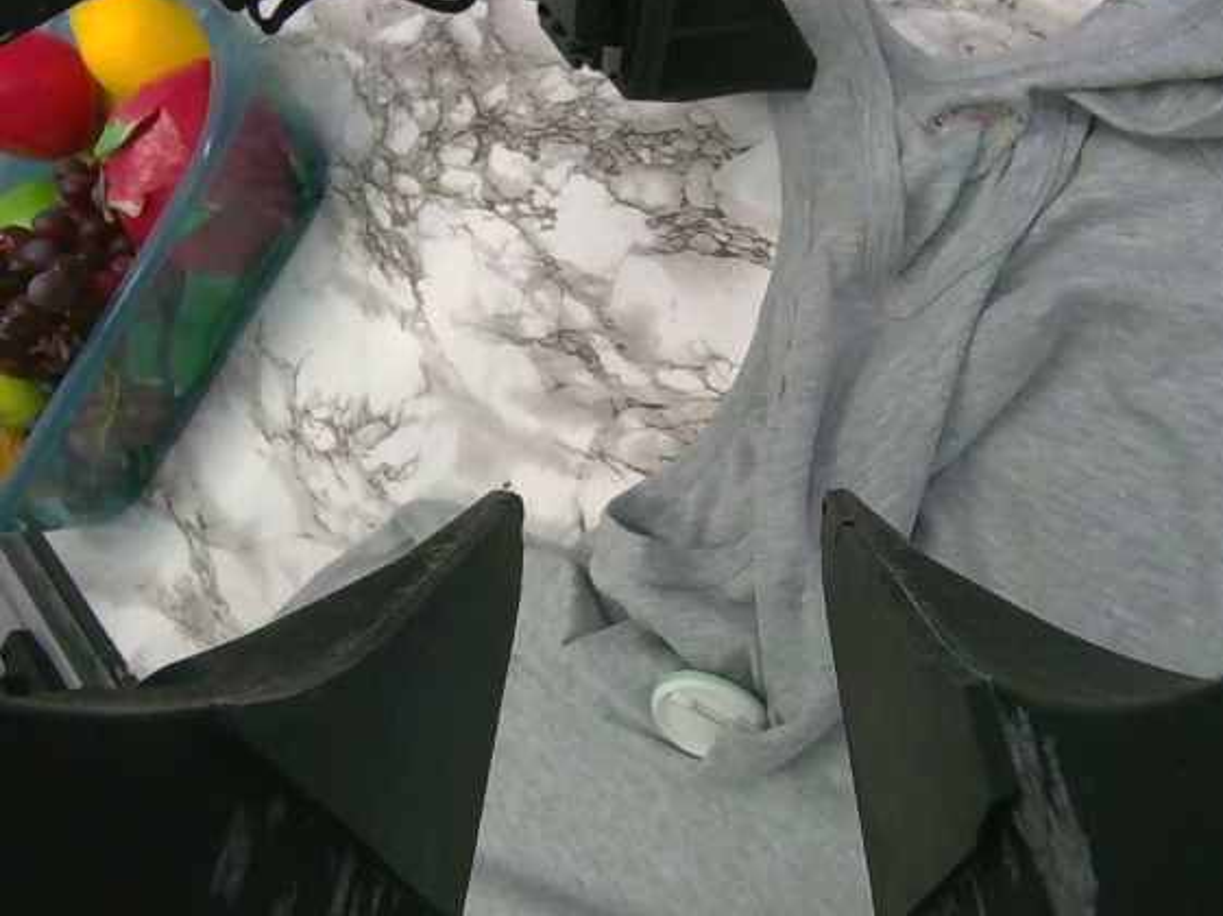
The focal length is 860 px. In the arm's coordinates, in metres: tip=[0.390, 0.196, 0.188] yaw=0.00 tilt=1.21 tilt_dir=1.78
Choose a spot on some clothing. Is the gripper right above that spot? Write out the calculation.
Clothing: pixel (1062, 332)
Where the gripper would land: (924, 574)
Error right in the picture ~ 0.055 m
Error up in the picture ~ 0.074 m
Picture right, in the arm's axes = (cos(yaw), sin(yaw)) = (cos(0.00), sin(0.00)) = (1.000, 0.000)
Picture up, in the arm's axes = (-sin(yaw), cos(yaw)) = (0.000, 1.000)
Move = error right * picture right + error up * picture up = 0.055 * (1.000, 0.000) + 0.074 * (0.000, 1.000) = (0.055, 0.074) m
Target = tip + move = (0.390, 0.196) + (0.055, 0.074) = (0.445, 0.270) m
Distance to move = sqrt(0.055**2 + 0.074**2) = 0.092 m
Lined up (within 0.02 m)? 0.092 >= 0.02, so no
